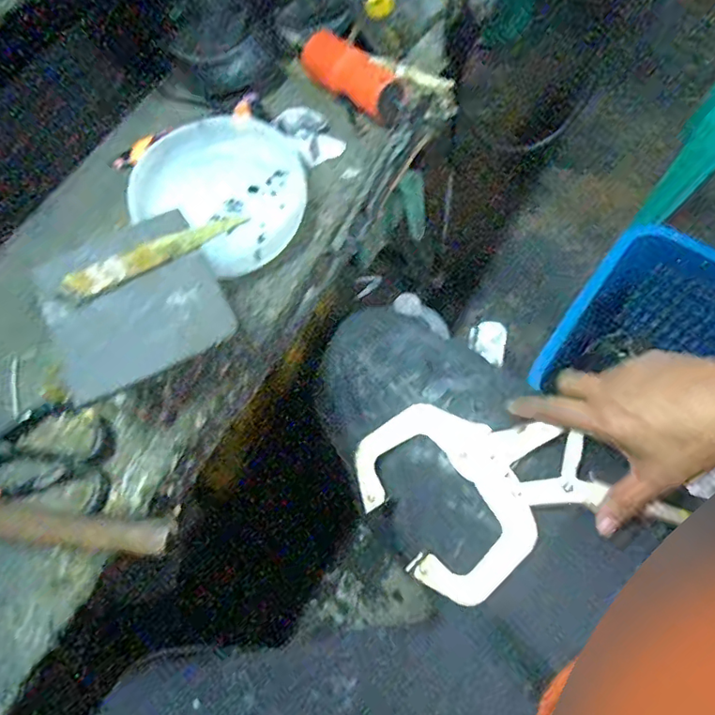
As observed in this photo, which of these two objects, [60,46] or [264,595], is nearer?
[264,595]

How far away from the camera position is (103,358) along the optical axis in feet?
1.17

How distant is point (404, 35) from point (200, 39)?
0.21 metres

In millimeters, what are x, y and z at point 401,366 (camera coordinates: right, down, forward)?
(41, 8, 499)

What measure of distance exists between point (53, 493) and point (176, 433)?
9.7cm

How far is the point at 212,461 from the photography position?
43.4cm

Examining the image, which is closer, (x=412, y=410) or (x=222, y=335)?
(x=222, y=335)

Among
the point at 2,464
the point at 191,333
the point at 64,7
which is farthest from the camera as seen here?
the point at 64,7

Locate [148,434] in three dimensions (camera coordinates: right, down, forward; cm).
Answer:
(-16.2, 6.0, 41.3)

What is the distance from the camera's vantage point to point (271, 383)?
1.519 feet

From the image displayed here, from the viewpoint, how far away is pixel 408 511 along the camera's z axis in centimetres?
46.6

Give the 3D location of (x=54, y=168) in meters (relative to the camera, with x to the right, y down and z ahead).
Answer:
(-0.306, -0.191, 0.538)

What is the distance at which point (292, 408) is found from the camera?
475 millimetres

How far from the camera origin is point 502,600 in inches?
16.72

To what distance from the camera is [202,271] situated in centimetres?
39.1

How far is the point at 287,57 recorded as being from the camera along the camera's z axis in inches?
22.35

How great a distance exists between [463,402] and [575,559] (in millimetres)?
153

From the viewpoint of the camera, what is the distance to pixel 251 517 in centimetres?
44.3

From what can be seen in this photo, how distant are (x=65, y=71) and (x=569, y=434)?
0.58m

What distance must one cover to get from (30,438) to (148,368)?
5.43 inches

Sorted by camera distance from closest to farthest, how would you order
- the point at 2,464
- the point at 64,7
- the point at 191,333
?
the point at 191,333
the point at 2,464
the point at 64,7

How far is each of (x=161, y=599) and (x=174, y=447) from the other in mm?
111

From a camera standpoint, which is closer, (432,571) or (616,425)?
(616,425)
